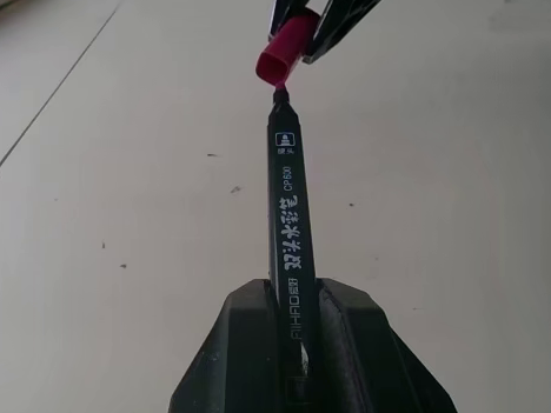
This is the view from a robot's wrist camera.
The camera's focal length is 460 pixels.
> Which way, up or down in the image, would the marker at <285, 212> have to slide to end up at the cap at <285, 53>?
up
> Does the cap at <285, 53> measure wider than 0.84 inches?
no
